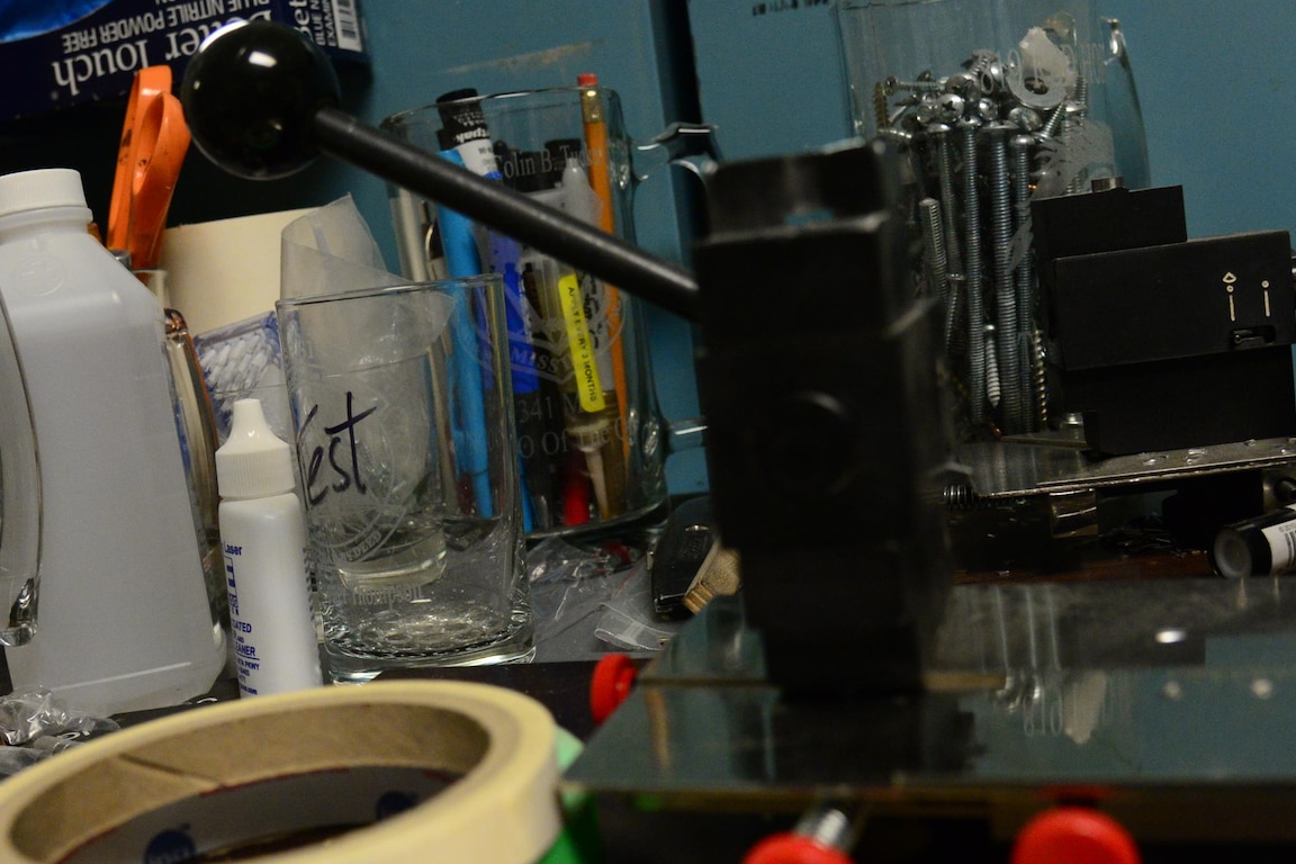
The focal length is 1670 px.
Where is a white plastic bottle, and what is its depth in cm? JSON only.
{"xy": [96, 462], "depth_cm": 50.0}
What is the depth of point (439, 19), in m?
0.721
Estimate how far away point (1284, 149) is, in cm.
62.2
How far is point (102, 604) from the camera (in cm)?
50.2
